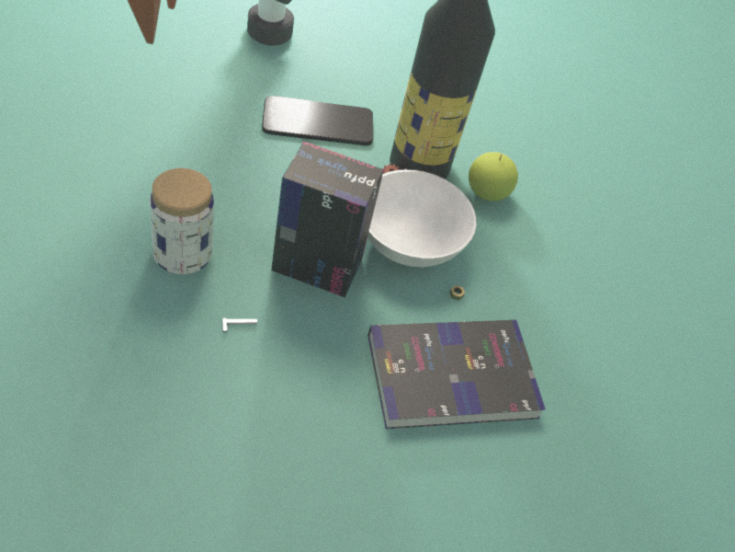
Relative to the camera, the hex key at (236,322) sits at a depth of 969 millimeters.
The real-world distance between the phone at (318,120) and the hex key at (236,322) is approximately 370 millimeters.
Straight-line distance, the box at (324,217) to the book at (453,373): 228 millimeters.
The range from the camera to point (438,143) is 1108 millimeters.
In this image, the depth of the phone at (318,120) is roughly 1204 millimeters.
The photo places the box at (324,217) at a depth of 931 millimeters.
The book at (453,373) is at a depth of 953 millimeters.
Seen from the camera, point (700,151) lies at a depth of 1317 millimeters.
